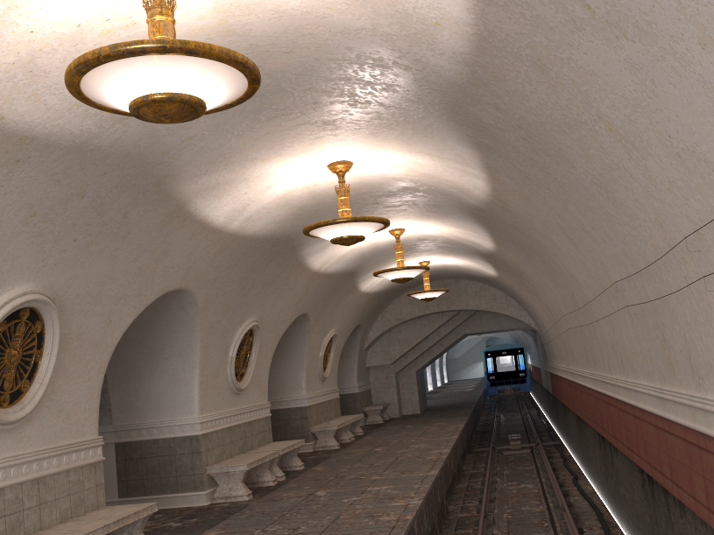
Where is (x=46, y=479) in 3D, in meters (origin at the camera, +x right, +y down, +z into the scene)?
(-2.88, 1.97, 7.25)

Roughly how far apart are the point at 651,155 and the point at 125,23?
328 cm

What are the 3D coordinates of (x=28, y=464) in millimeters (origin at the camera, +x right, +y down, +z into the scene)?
(-2946, 1770, 7012)

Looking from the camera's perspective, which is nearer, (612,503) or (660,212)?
(660,212)

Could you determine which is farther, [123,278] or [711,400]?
[123,278]

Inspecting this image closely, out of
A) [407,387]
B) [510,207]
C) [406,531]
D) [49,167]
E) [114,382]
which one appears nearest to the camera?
[49,167]

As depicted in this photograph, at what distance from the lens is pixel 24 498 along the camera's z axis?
6.89 m

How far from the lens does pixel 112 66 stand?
12.6 ft

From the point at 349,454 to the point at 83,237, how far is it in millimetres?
9246

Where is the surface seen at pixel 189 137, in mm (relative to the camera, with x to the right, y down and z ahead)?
(-1477, -1152, 6955)

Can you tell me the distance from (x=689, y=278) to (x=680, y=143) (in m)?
1.28

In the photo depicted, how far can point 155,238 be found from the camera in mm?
8258

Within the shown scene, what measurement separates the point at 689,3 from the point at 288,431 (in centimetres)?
1498

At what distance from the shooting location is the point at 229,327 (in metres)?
11.7

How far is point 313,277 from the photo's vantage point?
562 inches

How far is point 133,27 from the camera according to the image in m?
5.05

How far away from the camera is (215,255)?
9.88 m

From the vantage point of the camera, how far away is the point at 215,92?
13.6ft

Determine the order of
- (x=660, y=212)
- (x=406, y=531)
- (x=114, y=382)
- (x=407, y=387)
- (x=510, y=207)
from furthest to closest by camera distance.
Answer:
1. (x=407, y=387)
2. (x=114, y=382)
3. (x=510, y=207)
4. (x=406, y=531)
5. (x=660, y=212)

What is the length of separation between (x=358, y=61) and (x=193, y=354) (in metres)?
6.17

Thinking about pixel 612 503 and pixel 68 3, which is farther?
pixel 612 503

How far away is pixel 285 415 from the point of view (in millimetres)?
16798

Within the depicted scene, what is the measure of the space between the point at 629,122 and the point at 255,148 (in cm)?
451
